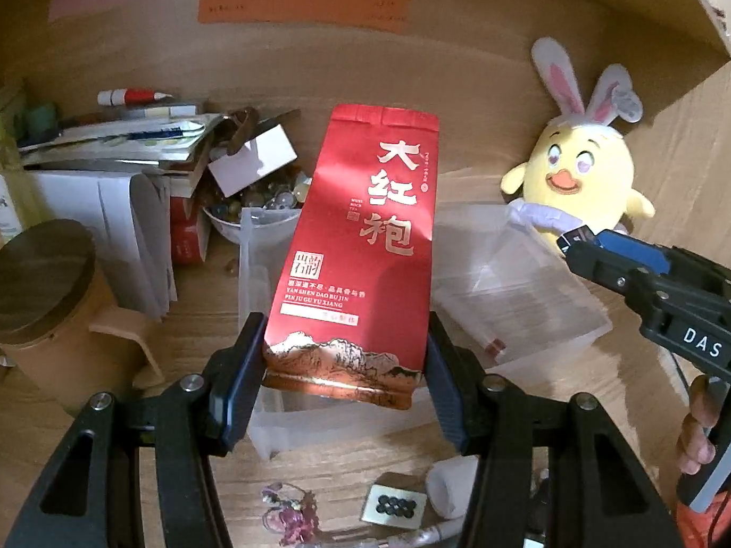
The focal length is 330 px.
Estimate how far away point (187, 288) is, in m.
0.270
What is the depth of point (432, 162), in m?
0.140
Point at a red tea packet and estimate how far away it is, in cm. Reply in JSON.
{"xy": [351, 302], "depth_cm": 11.1}
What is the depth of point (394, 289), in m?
0.114
